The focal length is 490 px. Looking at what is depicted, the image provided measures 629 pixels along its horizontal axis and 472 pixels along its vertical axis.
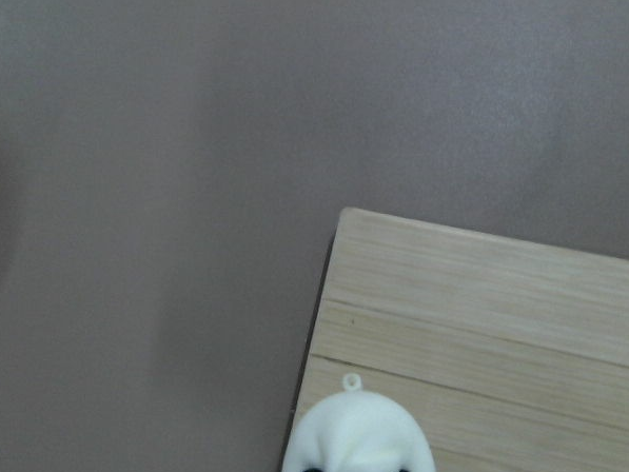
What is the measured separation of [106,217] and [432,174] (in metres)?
0.159

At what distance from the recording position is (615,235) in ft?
0.708

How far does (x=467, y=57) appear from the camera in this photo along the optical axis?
0.797ft

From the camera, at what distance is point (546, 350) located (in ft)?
0.624

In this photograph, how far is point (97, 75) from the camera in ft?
0.851

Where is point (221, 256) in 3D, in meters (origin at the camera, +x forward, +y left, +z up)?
(0.230, 0.044, -0.010)

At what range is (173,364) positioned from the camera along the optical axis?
0.219 metres

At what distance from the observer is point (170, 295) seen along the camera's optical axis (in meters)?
0.227

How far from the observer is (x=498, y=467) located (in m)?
0.182

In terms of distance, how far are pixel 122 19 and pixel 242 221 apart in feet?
0.451

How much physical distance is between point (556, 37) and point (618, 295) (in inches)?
5.19

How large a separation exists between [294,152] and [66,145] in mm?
119

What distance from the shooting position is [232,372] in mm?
216

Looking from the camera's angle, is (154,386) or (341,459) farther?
(154,386)

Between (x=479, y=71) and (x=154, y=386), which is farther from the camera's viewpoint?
(x=479, y=71)

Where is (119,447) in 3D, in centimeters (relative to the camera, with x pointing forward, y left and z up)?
(21.3, 8.5, -9.2)

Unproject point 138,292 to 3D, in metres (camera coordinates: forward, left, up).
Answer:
(0.229, 0.083, -0.026)

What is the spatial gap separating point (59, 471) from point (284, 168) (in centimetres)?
16.9

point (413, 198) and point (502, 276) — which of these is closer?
point (502, 276)

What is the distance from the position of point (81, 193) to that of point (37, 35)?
0.101 metres

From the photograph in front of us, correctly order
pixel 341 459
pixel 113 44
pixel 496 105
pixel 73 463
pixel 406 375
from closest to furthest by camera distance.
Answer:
1. pixel 341 459
2. pixel 406 375
3. pixel 73 463
4. pixel 496 105
5. pixel 113 44

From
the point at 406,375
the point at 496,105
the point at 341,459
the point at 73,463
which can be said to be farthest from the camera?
the point at 496,105

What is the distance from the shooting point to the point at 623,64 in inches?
9.25
